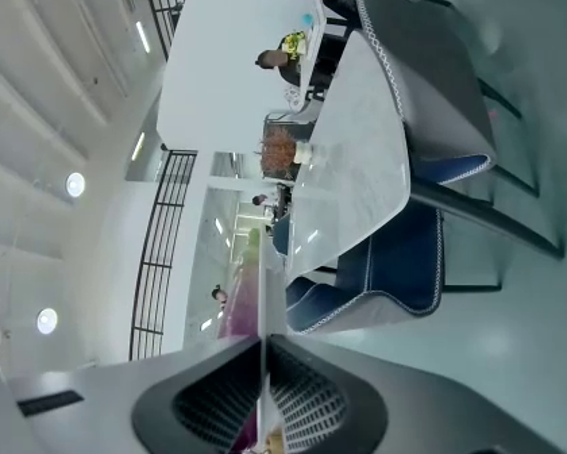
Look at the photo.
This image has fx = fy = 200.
does the table at <359, 170> exceed 0.3 m in distance from the camera
A: Yes
B: No
A
does pixel <307, 256> exceed 1 m in distance from the camera
A: Yes
B: No
B
does the navy chair at <380, 272> exceed 2 m in distance from the camera
A: Yes
B: No
B
does pixel <254, 93> exceed 5.5 m in distance from the camera
A: No
B: Yes
A
does pixel <168, 327> exceed 7 m in distance from the camera
A: No
B: Yes
A
does pixel <238, 139> exceed 2 m in distance from the camera
A: No
B: Yes
B
